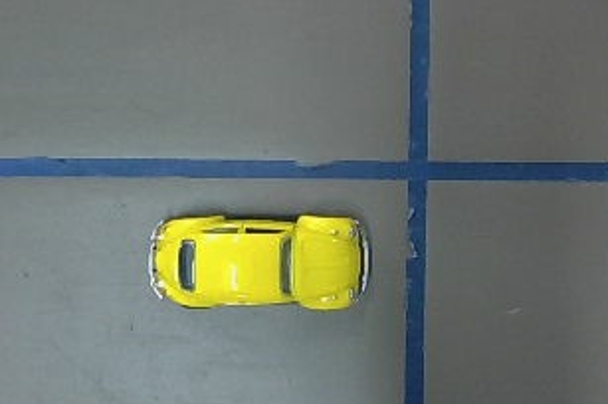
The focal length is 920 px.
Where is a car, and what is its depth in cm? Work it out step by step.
Location: (260, 264)
Edge pixels: (149, 262), (369, 262)
Span in pixels = 369 - 149 = 220 px
Actual span ≈ 11.5 cm
Depth = focal length × actual span / span in pixels = 920 × 11.5 / 220 = 48.1 cm
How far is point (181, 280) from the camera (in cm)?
46.7
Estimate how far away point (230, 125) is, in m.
0.492
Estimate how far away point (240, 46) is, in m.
0.490
